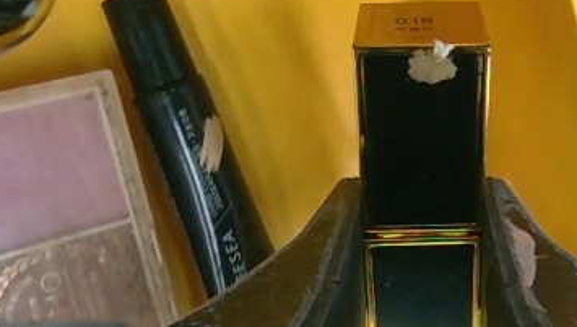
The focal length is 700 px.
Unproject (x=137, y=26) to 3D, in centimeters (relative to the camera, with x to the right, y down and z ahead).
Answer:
(-3.6, -3.4, 18.1)

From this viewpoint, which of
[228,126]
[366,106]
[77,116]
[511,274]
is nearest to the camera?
[511,274]

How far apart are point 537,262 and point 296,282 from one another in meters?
0.032

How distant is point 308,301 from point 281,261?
0.62 inches

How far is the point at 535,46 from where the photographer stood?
15.9 cm

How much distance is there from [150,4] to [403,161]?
0.295ft

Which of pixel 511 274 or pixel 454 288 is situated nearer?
pixel 511 274

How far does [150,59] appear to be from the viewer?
18.1 centimetres

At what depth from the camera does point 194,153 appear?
0.183 meters

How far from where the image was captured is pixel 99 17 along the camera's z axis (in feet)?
0.622

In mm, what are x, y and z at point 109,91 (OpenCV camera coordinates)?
(-40, -17, 174)

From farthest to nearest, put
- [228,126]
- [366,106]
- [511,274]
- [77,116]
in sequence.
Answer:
[228,126] → [77,116] → [366,106] → [511,274]

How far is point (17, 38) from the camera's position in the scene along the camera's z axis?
3.41 inches

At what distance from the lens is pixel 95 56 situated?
7.51 inches

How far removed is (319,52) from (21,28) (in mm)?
123

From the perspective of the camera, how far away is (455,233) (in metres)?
0.125

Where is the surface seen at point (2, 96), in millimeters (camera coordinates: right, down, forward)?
(-62, -15, 171)

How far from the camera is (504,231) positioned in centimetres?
10.5

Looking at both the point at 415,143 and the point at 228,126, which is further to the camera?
the point at 228,126

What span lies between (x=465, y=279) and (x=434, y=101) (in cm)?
3.5

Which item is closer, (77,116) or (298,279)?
(298,279)

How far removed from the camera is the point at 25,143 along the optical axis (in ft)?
0.566

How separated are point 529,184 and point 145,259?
3.96 inches
